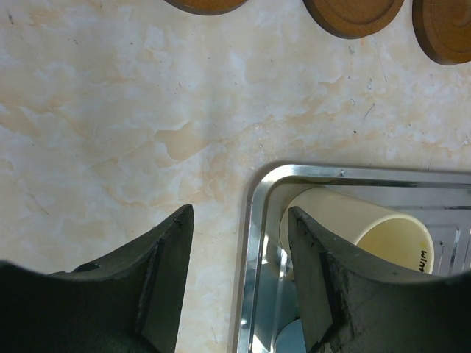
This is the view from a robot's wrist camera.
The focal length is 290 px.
Seen from the wrist camera, if a straight sideways move brings the gripper against the yellow cup at pixel [385, 232], which side of the yellow cup at pixel [385, 232], left or right, stays untouched?
[A] right
[B] left
A
If this photo were printed across a two-page spread, which page would the tray at pixel [436, 198] be on, left or right?
[A] right
[B] left
A
